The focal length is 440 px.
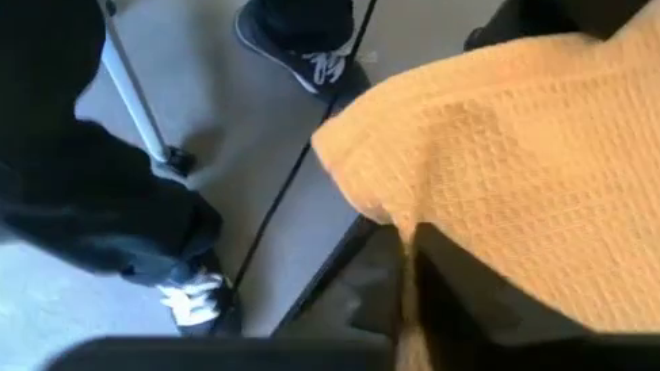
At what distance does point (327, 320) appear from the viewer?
6.2cm

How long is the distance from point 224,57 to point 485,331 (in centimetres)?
80.7

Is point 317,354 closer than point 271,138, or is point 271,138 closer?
point 317,354

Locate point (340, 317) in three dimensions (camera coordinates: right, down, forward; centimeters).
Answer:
(0.2, 1.9, 6.3)

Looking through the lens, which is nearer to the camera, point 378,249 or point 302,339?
point 302,339

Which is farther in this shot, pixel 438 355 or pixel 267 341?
pixel 438 355

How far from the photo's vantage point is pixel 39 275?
29.13 inches

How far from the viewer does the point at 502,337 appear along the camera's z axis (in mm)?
57

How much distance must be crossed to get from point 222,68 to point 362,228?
29.46 inches

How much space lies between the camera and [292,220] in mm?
770

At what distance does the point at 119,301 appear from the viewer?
74.3cm

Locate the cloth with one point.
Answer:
[583,161]

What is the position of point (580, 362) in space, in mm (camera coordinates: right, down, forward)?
(23, 16, 38)

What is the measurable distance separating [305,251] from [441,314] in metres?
0.693

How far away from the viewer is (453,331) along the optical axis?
0.244ft

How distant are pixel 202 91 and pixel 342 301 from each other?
0.772m

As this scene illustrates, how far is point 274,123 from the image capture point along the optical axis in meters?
0.786

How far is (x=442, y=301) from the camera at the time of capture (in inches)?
3.12
